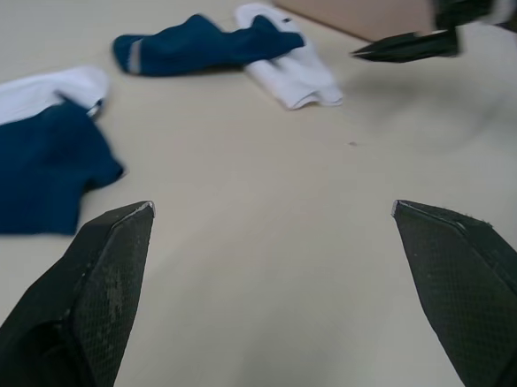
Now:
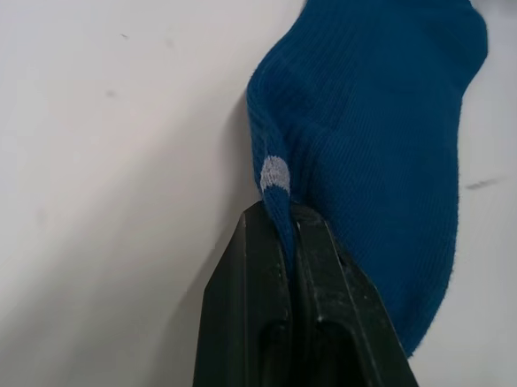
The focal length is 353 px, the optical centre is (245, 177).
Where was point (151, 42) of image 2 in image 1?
[250, 212]
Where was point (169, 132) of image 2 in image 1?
[260, 271]
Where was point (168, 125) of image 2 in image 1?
[259, 266]
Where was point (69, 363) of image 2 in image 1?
out of view
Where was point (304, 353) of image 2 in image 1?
on the gripper
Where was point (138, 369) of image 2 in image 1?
out of view
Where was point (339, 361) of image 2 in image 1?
on the gripper
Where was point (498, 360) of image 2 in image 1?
out of view
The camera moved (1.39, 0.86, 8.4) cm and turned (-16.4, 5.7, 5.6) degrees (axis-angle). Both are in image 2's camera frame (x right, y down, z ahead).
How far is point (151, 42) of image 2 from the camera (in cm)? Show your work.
In image 1: (250, 212)
Lens distortion: small
Without the rotation = (250, 212) rotated by (16.4, -5.7, -5.6) degrees = (213, 111)
Disparity in y = 111 - 42 = 69 px
Pixels from centre = 111 - 177 = -66 px
Depth = (focal length * move down - pixels from centre * move ahead) / disparity = (353 * 0.86 - (-66) * 8.4) / 69 = (303.58 - (-554.4)) / 69 = 857.98 / 69 = 12.4 cm
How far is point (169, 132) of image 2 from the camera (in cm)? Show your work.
In image 1: (260, 271)
Lens distortion: small
Without the rotation = (260, 271) rotated by (16.4, -5.7, -5.6) degrees = (229, 168)
Disparity in x = 229 - 169 = 60 px
Pixels from centre = 229 - 245 = -16 px
Depth = (focal length * move right - pixels from centre * move ahead) / disparity = (353 * 1.39 - (-16) * 8.4) / 60 = (490.67 - (-134.4)) / 60 = 625.07 / 60 = 10.4 cm
